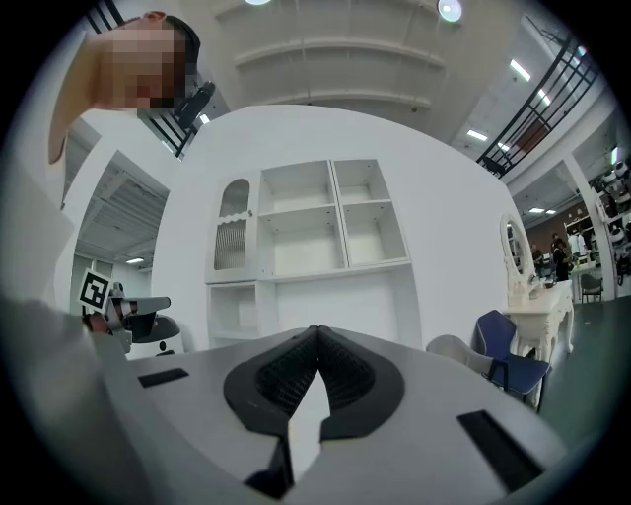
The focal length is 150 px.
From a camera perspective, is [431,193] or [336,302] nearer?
[336,302]

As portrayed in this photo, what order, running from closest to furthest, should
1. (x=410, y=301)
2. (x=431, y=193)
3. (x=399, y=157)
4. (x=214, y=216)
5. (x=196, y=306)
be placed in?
(x=410, y=301), (x=214, y=216), (x=196, y=306), (x=431, y=193), (x=399, y=157)

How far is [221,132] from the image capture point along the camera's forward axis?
1286 mm

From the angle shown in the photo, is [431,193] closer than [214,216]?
No

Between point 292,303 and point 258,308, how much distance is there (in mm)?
254

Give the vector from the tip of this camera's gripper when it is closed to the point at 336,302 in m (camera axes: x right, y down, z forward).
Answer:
(0.113, 0.225, 0.705)

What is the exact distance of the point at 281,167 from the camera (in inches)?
30.86

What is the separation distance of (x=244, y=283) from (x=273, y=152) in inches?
43.79

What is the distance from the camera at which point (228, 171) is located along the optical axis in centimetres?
108.9

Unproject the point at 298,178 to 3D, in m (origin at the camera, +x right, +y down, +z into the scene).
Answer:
(-0.126, -0.480, 0.883)

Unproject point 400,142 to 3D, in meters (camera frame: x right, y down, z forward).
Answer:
(0.774, -1.036, 1.091)

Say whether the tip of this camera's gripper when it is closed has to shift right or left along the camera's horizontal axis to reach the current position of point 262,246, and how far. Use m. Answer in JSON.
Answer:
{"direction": "left", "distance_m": 0.272}

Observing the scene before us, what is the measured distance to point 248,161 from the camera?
109.7 cm

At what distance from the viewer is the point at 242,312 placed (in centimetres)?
83.6

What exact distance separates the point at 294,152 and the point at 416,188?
39.99 inches

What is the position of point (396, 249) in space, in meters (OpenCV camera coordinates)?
(0.396, -0.021, 0.695)

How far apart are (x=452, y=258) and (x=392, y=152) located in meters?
0.979

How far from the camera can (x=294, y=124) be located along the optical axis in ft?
3.942

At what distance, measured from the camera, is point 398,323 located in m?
0.734

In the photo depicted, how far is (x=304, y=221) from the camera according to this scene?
81.4cm

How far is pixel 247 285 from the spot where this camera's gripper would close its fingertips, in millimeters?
626

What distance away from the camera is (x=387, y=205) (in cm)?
71.2

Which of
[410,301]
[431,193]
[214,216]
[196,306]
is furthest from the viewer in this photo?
[431,193]

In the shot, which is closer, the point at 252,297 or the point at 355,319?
the point at 355,319

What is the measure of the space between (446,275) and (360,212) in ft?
2.357

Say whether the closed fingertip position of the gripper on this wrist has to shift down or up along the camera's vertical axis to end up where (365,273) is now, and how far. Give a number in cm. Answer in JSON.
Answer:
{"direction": "down", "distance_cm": 5.9}

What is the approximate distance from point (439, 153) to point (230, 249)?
1942mm
